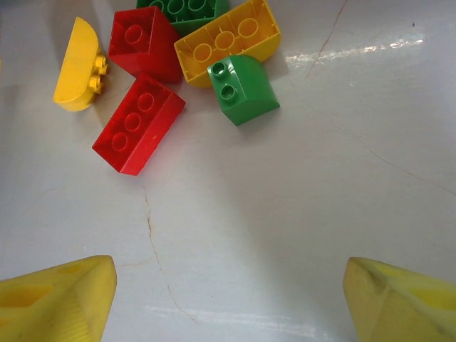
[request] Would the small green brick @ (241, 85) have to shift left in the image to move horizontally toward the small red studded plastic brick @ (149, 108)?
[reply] Yes
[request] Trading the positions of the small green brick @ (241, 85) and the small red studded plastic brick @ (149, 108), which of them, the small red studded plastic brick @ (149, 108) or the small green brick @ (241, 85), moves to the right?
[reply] The small red studded plastic brick
